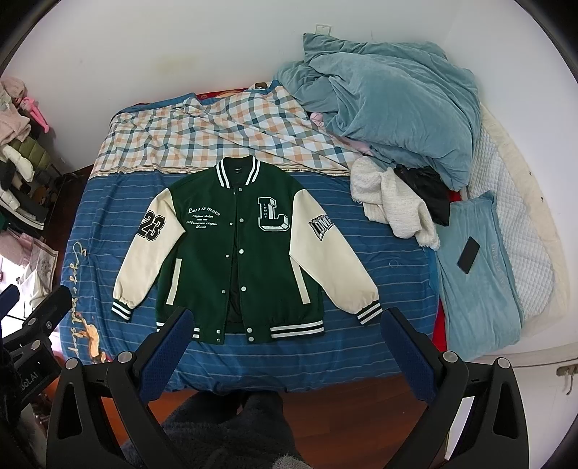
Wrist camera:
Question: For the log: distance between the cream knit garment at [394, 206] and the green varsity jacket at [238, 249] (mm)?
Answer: 469mm.

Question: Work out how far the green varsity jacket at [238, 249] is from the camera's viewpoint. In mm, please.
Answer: 620mm.

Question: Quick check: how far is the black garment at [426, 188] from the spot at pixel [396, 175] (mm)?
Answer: 153mm.

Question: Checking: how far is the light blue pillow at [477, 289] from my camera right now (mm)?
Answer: 554mm.

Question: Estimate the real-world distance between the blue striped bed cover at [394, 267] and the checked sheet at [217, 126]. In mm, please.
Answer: 857mm.

